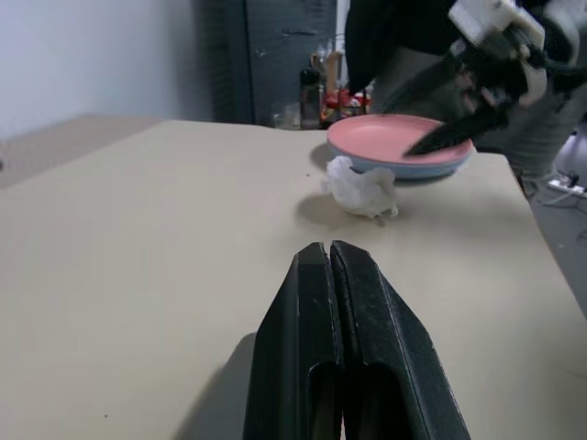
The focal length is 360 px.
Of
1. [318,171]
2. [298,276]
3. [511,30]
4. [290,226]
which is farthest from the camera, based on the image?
[318,171]

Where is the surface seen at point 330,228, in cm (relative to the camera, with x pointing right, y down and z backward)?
(3.5, 0.6, -34.1)

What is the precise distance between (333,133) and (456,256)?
0.28m

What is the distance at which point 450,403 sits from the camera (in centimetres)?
5.6

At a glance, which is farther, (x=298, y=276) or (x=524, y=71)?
(x=524, y=71)

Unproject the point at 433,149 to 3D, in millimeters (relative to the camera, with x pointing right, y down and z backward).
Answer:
(132, -68, -341)

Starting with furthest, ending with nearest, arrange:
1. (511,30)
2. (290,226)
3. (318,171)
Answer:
(318,171)
(290,226)
(511,30)

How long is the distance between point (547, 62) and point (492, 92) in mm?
41

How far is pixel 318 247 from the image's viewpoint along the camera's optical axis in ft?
0.28

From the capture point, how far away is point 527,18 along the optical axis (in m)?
0.25

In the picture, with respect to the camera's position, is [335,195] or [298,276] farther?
[335,195]

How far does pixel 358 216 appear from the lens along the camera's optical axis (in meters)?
0.36

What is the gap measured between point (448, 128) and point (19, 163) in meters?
0.56

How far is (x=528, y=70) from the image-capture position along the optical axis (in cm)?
26.9

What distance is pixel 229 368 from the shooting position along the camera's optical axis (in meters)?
0.20

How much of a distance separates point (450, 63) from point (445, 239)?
149 mm

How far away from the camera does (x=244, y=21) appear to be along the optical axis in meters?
1.00

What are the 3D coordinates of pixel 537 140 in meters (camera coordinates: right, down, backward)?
(0.569, -0.190, -0.834)

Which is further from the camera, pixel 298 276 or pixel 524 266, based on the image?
pixel 524 266

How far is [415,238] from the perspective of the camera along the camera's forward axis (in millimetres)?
325

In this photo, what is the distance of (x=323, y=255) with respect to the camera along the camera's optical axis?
0.08m

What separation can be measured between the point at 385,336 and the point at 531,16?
0.31 meters

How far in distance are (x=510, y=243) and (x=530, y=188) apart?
0.68 metres
